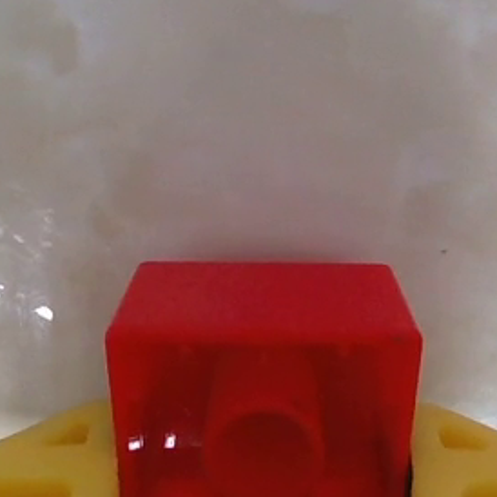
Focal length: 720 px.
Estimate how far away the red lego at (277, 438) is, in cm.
7.4
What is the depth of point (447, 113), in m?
0.090
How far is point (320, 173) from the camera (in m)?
0.092
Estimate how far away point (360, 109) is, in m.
0.090
